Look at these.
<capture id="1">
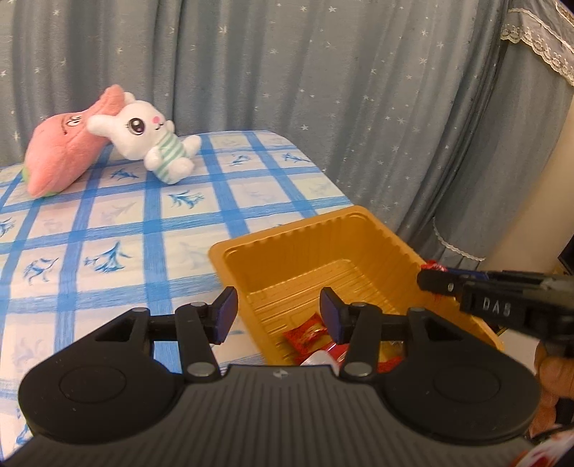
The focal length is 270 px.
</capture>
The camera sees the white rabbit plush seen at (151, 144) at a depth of 14.2 inches.
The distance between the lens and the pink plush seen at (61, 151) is 12.0 inches.
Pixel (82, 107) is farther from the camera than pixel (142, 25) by 4.9 inches.
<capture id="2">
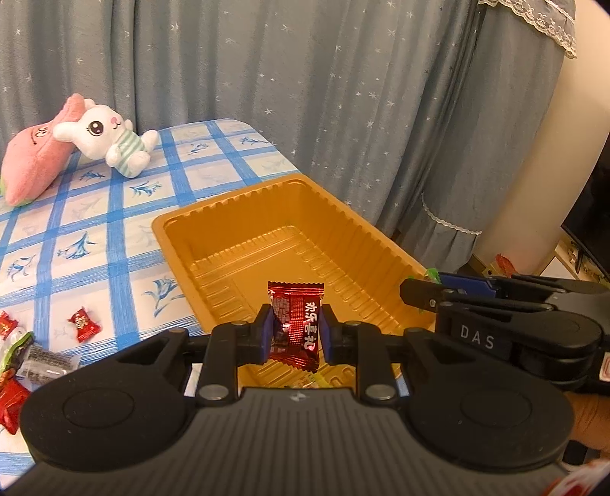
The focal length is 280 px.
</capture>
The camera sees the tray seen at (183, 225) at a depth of 11.8 inches.
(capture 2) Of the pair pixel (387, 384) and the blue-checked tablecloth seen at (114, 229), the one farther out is the blue-checked tablecloth seen at (114, 229).
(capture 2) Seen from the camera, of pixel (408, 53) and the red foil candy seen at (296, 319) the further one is pixel (408, 53).
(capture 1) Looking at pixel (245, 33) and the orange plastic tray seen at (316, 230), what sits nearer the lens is the orange plastic tray seen at (316, 230).
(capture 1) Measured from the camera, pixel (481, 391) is 1.6 inches away.
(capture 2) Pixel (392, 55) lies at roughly 32.0 inches from the camera.
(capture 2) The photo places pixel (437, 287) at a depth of 6.4 inches.
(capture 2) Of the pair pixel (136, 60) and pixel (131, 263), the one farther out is pixel (136, 60).
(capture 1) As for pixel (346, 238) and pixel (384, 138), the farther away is pixel (384, 138).
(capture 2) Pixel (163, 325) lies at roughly 10.3 inches from the camera.
